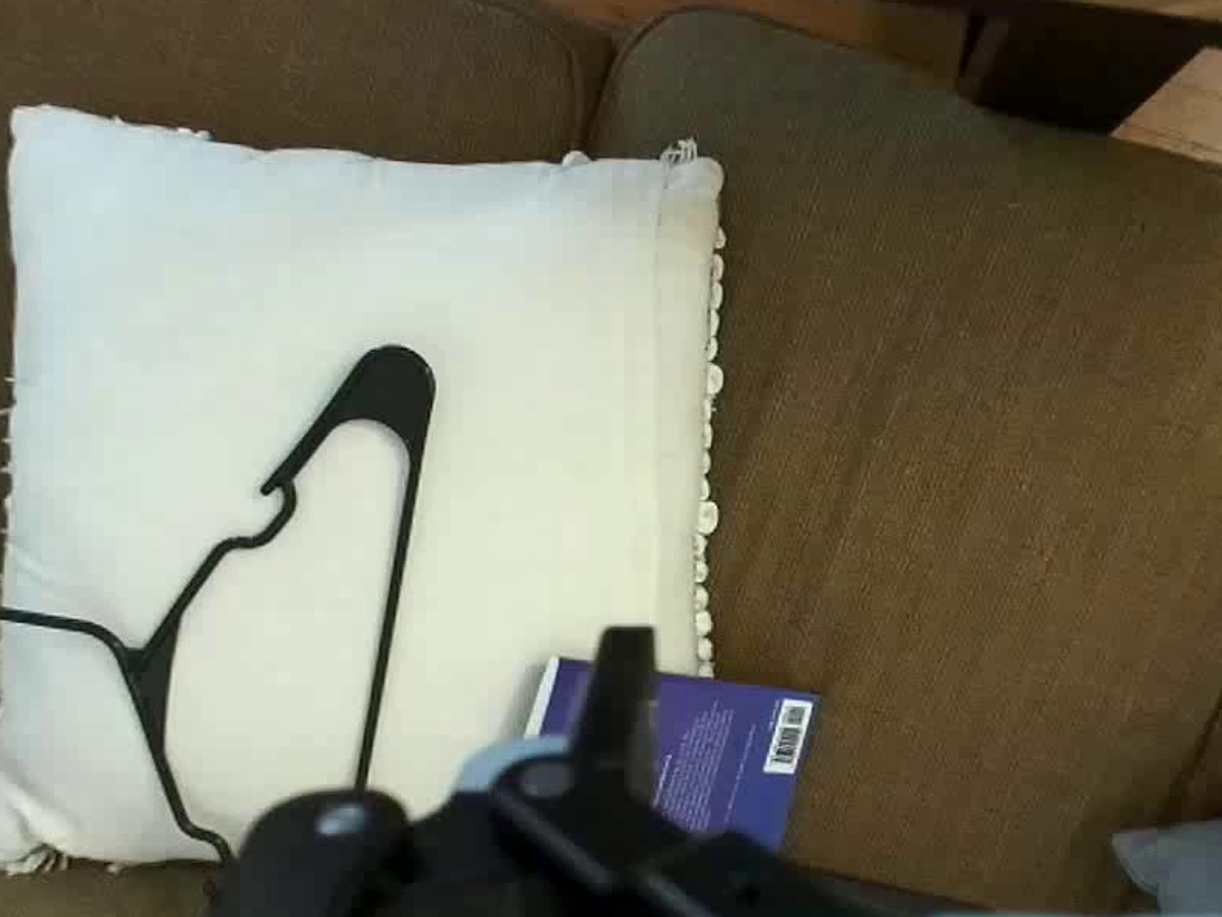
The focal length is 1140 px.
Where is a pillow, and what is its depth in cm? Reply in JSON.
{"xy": [549, 409], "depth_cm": 64.8}
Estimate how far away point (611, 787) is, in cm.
11.5
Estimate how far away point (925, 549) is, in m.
0.76
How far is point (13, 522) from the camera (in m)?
0.65
